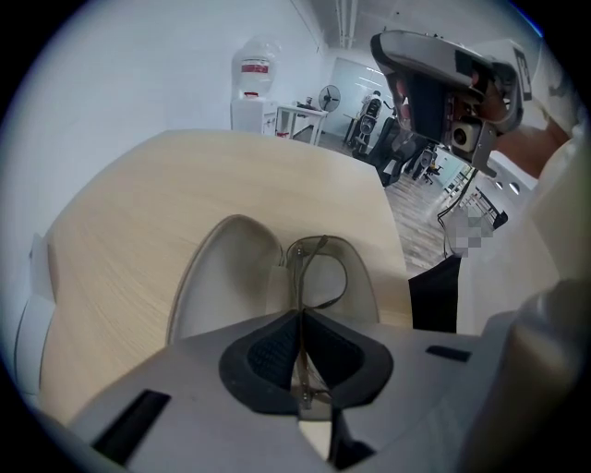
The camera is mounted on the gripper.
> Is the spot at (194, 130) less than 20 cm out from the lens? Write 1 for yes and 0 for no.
0
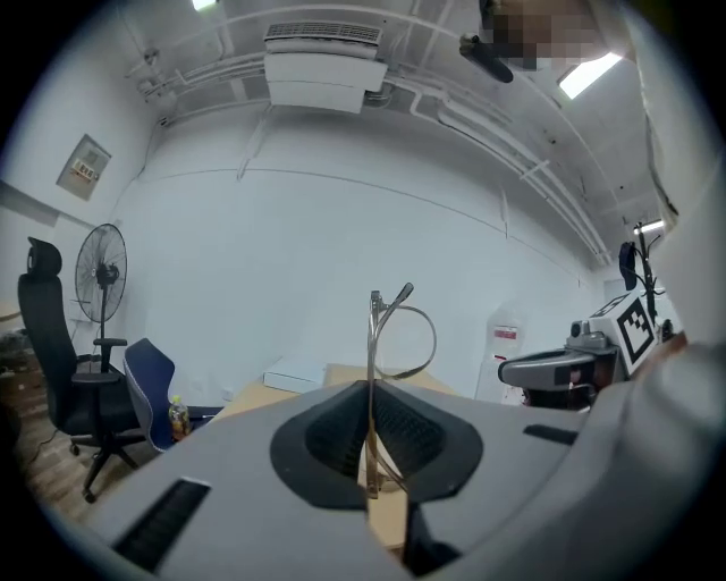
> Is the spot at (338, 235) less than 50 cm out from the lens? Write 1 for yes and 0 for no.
0
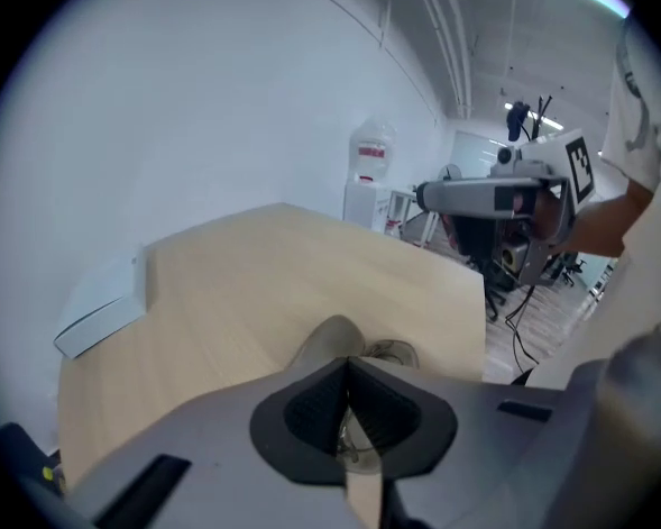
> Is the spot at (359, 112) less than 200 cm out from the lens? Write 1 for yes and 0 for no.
1
